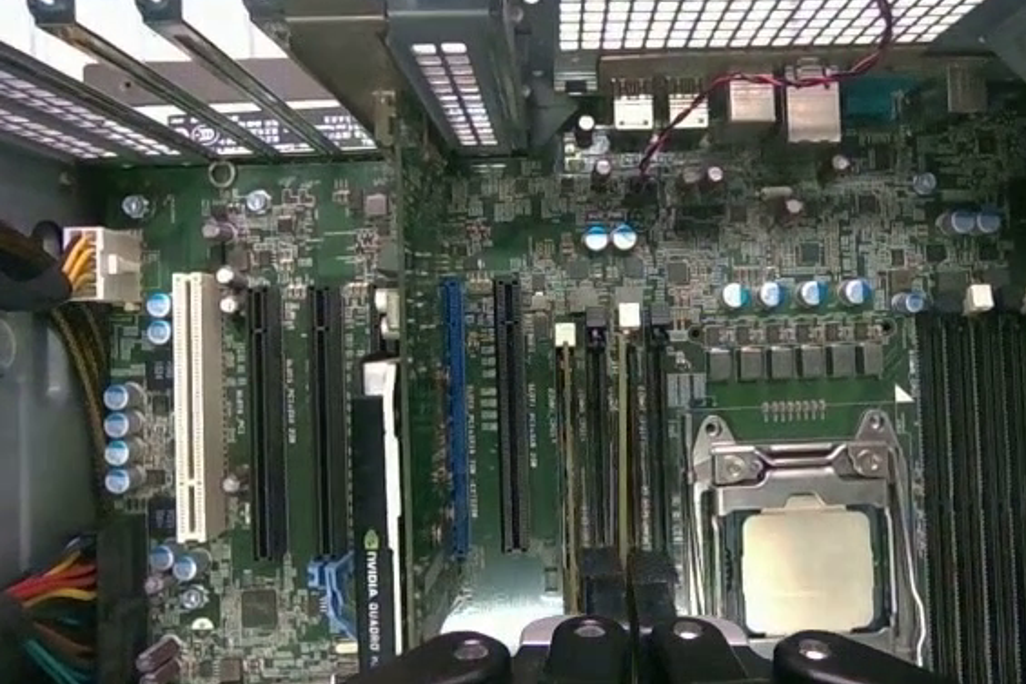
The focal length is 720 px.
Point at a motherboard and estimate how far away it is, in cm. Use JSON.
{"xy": [594, 367], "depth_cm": 24.1}
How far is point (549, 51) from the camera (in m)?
0.207
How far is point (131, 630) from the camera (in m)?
0.227
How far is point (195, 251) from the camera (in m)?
0.242
